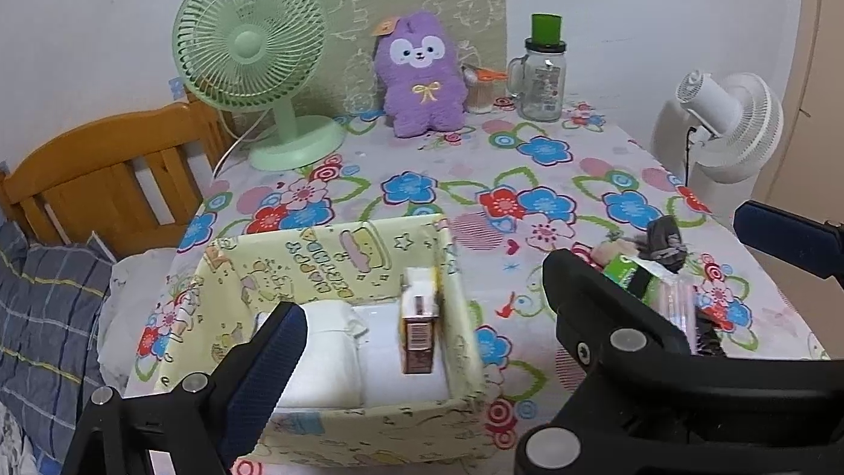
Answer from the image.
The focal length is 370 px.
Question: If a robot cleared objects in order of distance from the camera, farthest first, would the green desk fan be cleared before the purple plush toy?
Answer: No.

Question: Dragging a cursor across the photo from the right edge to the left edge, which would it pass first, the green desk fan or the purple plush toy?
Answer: The purple plush toy.

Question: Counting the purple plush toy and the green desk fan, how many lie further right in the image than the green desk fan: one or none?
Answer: One.

